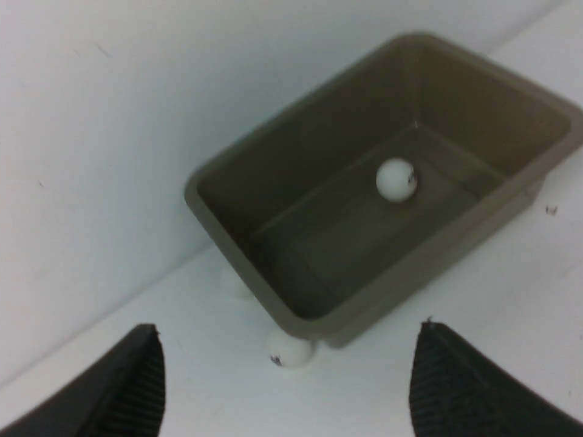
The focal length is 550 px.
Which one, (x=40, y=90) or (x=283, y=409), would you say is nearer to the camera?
(x=40, y=90)

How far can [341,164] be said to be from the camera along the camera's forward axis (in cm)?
61.3

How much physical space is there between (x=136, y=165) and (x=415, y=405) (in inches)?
16.96

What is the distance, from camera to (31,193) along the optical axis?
460 mm

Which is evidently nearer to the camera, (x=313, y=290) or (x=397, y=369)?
(x=397, y=369)

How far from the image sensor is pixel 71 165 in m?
0.47

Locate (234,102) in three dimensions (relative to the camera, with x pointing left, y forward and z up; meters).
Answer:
(0.054, 0.524, 0.111)

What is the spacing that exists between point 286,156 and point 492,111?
0.20 metres

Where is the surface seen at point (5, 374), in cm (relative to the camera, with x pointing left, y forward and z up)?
(29.0, 55.0, -15.8)

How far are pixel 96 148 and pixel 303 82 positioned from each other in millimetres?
214

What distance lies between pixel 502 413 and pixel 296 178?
51.3cm

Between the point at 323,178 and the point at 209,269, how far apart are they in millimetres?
160

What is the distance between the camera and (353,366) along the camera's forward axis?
474 mm

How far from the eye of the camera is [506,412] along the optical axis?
0.08 meters

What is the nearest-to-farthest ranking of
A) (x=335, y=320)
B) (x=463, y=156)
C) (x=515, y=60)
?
(x=335, y=320) → (x=463, y=156) → (x=515, y=60)

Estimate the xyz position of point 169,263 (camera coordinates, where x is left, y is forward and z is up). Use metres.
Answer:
(0.132, 0.591, -0.049)

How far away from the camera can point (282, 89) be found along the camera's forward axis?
547 millimetres

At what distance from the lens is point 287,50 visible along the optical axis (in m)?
0.52

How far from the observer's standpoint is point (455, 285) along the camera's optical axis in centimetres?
49.9

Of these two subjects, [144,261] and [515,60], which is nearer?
[144,261]

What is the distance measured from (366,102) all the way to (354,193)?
0.318 ft

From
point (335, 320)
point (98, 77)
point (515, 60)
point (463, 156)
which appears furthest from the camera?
point (515, 60)

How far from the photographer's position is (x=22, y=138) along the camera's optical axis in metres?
0.43
